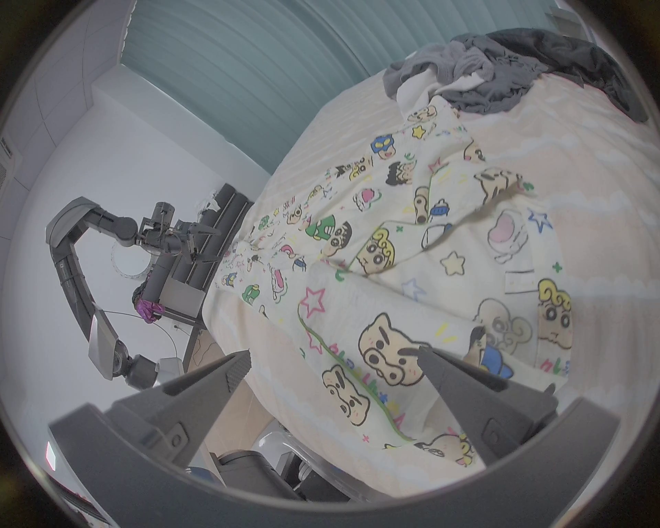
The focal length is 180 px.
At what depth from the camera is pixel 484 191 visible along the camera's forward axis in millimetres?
108

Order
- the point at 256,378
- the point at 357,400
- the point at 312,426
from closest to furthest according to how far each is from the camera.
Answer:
1. the point at 357,400
2. the point at 312,426
3. the point at 256,378

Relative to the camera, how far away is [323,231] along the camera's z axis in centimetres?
25.3

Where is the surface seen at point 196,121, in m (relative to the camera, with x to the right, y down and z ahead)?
(-1.532, -1.639, 1.390)

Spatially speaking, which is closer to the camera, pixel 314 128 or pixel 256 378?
pixel 256 378

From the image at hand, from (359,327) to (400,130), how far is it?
0.307 meters

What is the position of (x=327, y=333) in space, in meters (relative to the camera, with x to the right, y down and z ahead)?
(-0.001, 0.055, 0.136)

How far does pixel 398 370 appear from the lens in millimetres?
95

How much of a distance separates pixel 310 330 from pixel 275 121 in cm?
208.1

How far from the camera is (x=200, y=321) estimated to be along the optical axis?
1.767 meters

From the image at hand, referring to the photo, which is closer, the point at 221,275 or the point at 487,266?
the point at 487,266

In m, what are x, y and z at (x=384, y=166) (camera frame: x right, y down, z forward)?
(0.080, -0.142, 0.234)

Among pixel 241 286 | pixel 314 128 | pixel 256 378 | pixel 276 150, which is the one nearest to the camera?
pixel 256 378

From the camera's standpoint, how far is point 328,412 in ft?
0.446

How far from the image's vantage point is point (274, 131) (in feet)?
5.268

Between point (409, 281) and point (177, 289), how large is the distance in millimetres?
2295

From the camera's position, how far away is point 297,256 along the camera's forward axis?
24.7 cm

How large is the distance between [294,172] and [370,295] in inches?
21.42

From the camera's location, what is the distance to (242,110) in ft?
4.436

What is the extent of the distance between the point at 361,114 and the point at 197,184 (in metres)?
2.031

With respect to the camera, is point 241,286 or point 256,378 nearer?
point 256,378

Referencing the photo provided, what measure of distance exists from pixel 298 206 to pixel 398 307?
292 millimetres

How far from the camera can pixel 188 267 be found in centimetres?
149.9
